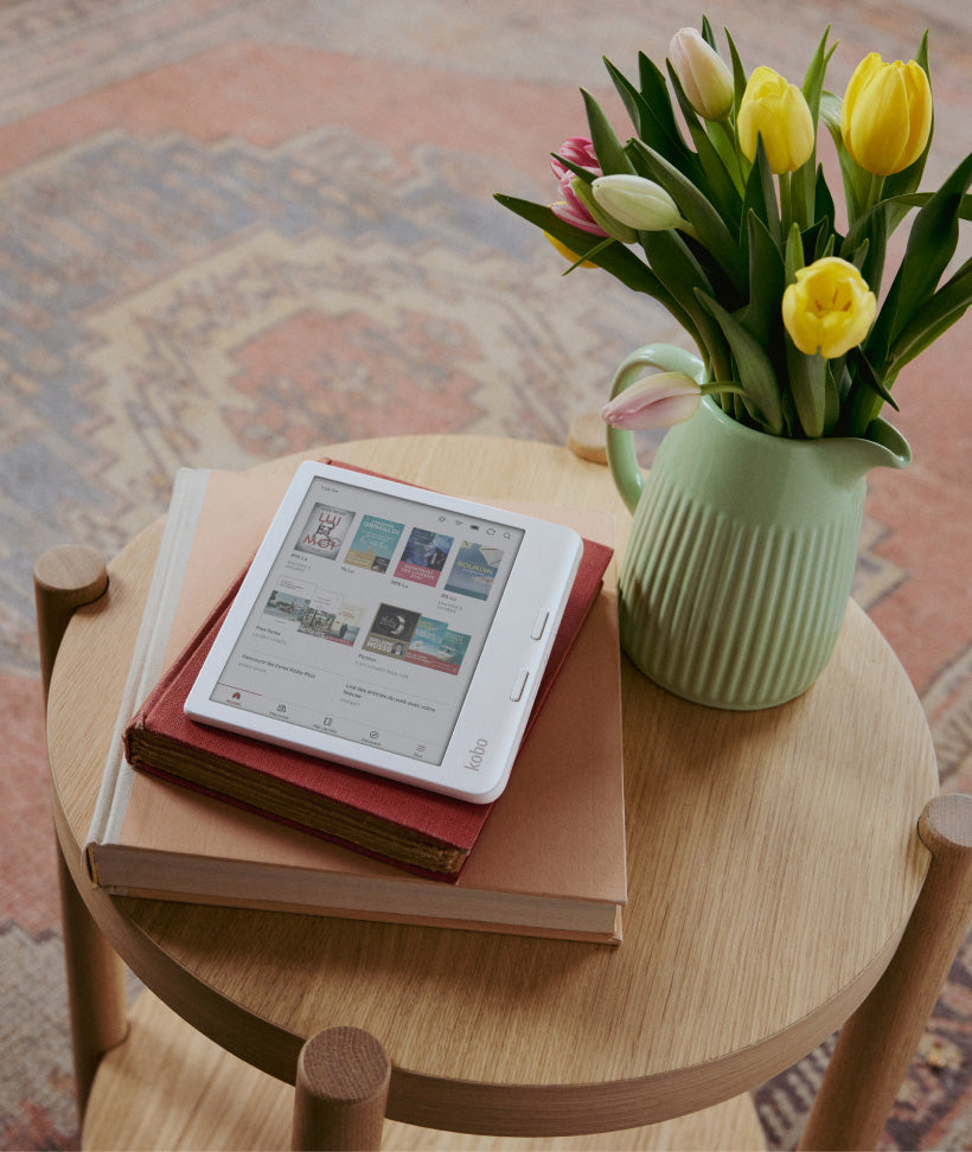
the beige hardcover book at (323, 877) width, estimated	24.4 cm
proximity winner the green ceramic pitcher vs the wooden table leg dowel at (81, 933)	the green ceramic pitcher
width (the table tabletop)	40.4 cm
